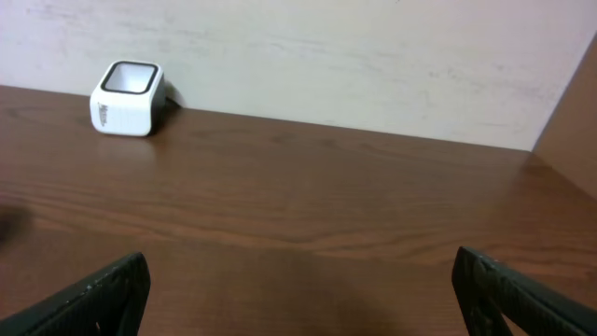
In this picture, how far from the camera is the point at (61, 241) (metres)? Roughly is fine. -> approx. 0.28 m
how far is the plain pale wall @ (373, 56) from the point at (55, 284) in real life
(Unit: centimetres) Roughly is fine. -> approx. 53 cm
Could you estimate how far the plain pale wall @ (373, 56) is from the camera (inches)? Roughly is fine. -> approx. 21 in
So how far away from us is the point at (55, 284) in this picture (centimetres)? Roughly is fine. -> approx. 25 cm
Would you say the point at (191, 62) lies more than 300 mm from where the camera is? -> yes
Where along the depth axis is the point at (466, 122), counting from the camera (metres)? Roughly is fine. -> approx. 0.60 m
